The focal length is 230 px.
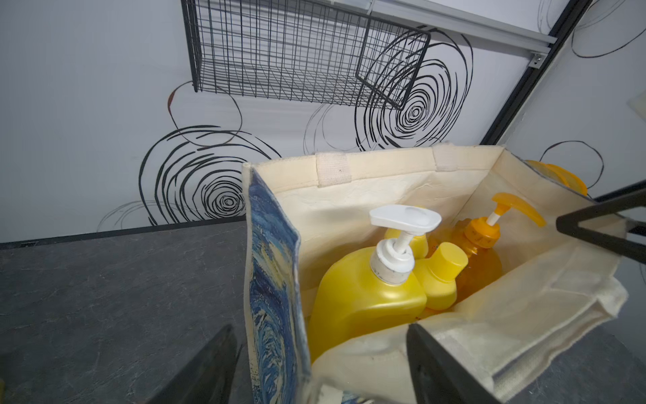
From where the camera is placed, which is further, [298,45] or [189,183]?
[189,183]

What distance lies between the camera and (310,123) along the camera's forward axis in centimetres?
49.6

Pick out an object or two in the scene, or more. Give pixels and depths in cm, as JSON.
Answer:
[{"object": "yellow bottle", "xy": [359, 300], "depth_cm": 19.9}]

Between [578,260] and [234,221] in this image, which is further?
[234,221]

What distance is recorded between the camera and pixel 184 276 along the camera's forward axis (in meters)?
0.407

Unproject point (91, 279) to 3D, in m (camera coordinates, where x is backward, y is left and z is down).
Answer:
(-0.374, 0.382, 0.117)

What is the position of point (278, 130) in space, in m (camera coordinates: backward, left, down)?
(-0.483, 0.090, -0.149)

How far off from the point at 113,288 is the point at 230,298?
7.39 inches

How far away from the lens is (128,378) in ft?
0.966

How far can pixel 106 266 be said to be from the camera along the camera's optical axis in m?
0.394

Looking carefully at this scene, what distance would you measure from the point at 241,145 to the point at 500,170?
450 millimetres

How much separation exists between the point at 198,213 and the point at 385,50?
0.524m

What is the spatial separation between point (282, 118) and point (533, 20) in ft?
1.972

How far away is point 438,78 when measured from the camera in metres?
0.530

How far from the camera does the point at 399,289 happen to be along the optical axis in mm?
203

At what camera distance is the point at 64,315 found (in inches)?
13.06

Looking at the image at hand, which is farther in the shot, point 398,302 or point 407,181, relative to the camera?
point 407,181

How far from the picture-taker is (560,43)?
1.779 feet
